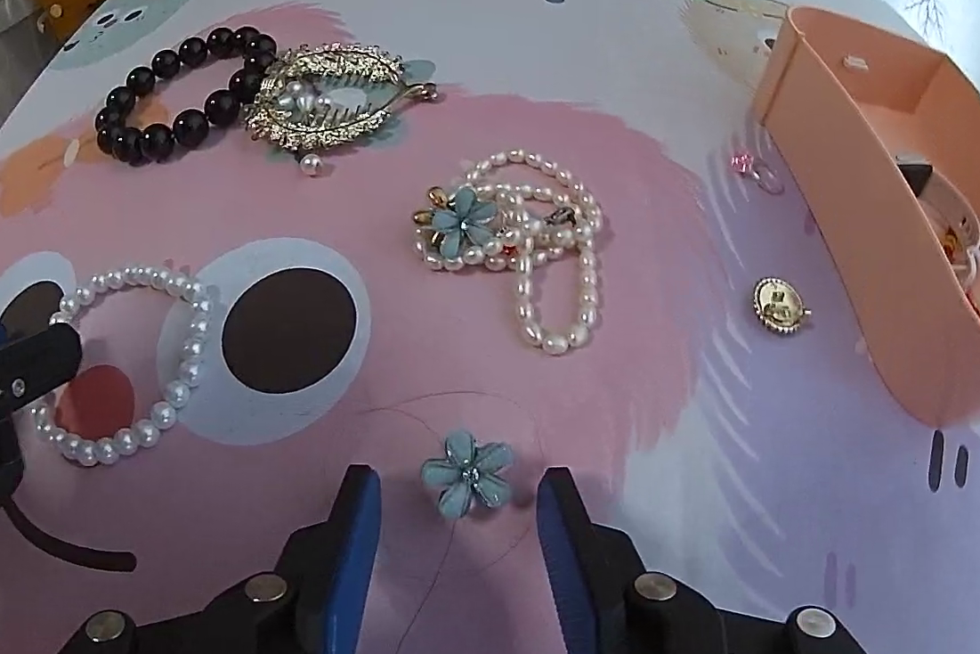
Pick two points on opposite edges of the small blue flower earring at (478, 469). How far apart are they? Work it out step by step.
True size ≈ 2.3 cm
Edge pixels: (424, 484), (512, 460)
Size in pixels = √((512 − 424)² + (484 − 460)²) = 91 px
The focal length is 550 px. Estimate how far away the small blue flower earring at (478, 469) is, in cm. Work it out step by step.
Distance from the camera = focal length × true size ÷ size in pixels = 550 × 2.3 ÷ 91 = 13.9 cm
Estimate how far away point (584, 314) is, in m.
0.151
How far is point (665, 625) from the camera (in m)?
0.068
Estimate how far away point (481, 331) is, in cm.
15.3
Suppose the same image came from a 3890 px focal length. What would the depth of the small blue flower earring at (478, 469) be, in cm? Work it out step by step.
Distance from the camera = focal length × true size ÷ size in pixels = 3890 × 2.3 ÷ 91 = 98.3 cm
